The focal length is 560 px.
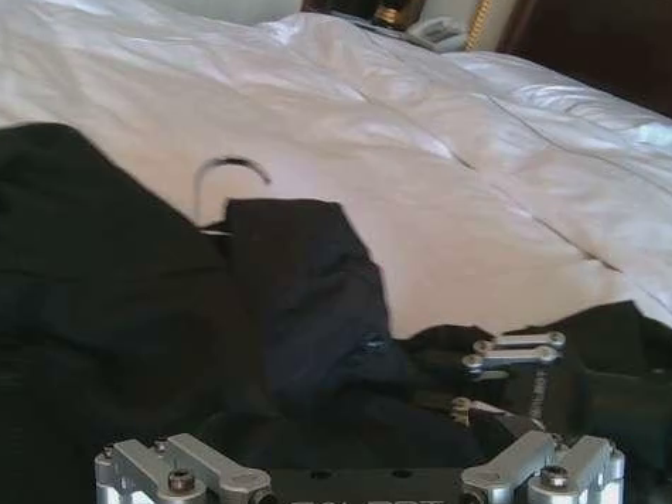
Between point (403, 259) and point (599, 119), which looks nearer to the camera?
point (403, 259)

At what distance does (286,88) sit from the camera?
39.97 inches

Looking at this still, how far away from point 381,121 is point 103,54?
439mm

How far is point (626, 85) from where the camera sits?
5.924 ft

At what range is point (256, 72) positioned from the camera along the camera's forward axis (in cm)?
104.6

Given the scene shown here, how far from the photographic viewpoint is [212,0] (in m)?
3.375

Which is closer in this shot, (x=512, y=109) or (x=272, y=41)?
(x=512, y=109)

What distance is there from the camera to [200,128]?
0.666m

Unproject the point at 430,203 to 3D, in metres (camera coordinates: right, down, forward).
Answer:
(0.114, -0.058, 0.684)

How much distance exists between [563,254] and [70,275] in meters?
0.575

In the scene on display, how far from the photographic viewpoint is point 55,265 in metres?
0.246

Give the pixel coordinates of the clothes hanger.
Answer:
(229, 159)

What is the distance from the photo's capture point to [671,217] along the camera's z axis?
0.719 m

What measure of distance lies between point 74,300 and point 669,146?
62.36 inches

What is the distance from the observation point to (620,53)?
182.0 cm

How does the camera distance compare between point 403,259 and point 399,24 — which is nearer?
point 403,259

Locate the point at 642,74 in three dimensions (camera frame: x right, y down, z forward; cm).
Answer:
(93.4, -53.8, 176.3)

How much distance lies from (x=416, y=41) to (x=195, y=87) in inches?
61.40
